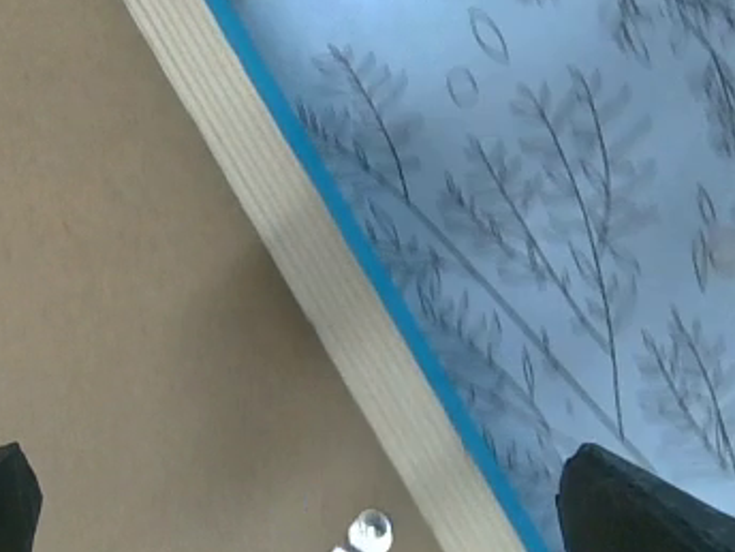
<question>Need depth of the spot at 41,390 from the camera. [centimetres] Round it. Answer in a sentence.</question>
<answer>That's 21 centimetres.</answer>
<question>So how far away from us is the spot at 364,497 in this picture (centimetres)? Round it. Tell me briefly.</question>
<answer>About 20 centimetres.</answer>
<question>please estimate depth for the spot at 80,48
[centimetres] Round it. Tell me briefly.</question>
<answer>Looks like 20 centimetres.</answer>
